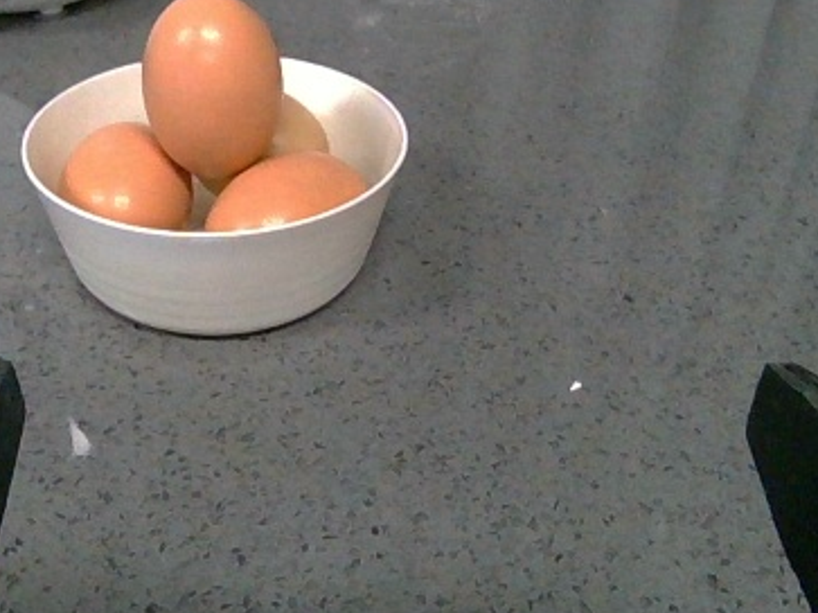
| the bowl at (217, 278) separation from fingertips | 0.150 metres |
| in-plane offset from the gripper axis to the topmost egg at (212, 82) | left 0.033 metres and down 0.035 metres |
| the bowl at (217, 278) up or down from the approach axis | down |
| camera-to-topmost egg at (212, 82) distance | 0.262 metres |
